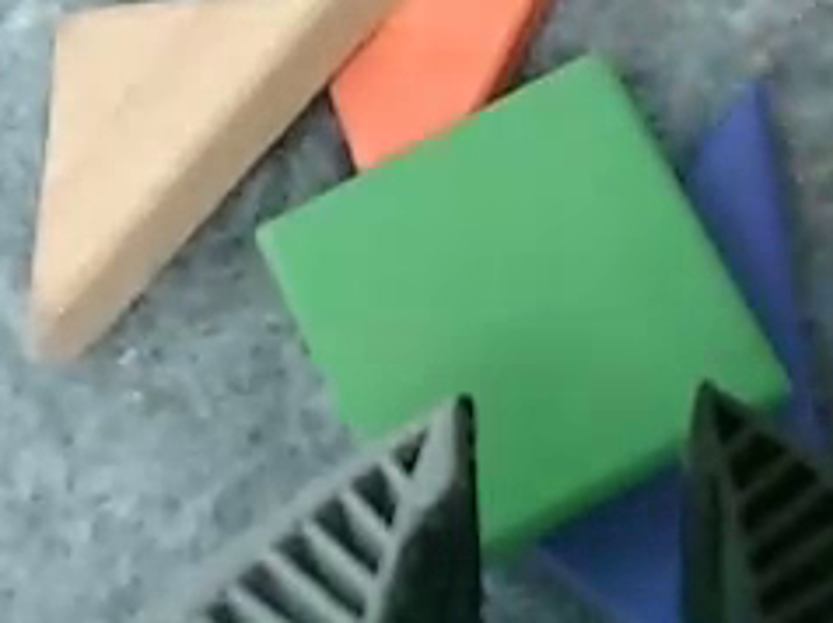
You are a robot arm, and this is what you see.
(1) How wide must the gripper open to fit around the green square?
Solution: 0.034 m
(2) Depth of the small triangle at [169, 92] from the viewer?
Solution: 0.154 m
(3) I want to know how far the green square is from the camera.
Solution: 0.137 m
